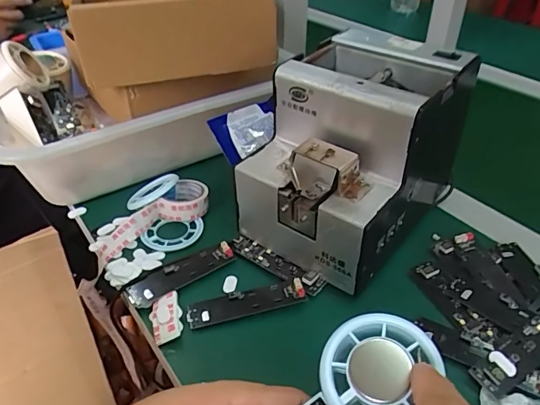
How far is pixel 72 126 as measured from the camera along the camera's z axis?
0.478m

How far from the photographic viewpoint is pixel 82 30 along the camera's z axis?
0.383m

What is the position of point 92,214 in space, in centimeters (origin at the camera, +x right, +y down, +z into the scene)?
(-17.9, 1.2, 45.3)

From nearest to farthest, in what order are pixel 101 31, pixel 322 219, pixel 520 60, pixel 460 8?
1. pixel 322 219
2. pixel 101 31
3. pixel 460 8
4. pixel 520 60

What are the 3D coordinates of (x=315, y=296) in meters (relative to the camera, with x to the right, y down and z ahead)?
(0.037, 0.076, 0.362)

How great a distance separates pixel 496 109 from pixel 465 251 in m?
0.469

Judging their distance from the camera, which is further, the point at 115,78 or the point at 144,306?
the point at 115,78

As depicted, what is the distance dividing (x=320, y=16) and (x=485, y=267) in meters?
0.812

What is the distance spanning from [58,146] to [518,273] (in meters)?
0.421

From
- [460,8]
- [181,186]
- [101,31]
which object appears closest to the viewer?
[101,31]

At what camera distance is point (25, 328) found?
0.746 meters

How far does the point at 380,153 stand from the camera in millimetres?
341

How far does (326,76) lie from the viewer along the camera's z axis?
1.139 ft

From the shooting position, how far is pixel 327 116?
357 millimetres

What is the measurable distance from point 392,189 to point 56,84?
0.397m

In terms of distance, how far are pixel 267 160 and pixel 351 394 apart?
213 millimetres

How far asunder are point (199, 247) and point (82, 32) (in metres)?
0.211

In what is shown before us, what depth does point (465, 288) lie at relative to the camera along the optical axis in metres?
0.352

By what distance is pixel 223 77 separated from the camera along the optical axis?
1.519ft

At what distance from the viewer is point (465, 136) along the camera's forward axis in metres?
0.856

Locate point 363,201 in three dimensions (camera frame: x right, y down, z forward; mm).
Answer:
(69, -1, 332)

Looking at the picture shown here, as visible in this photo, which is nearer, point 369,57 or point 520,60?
point 369,57

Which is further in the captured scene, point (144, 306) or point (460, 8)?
point (460, 8)
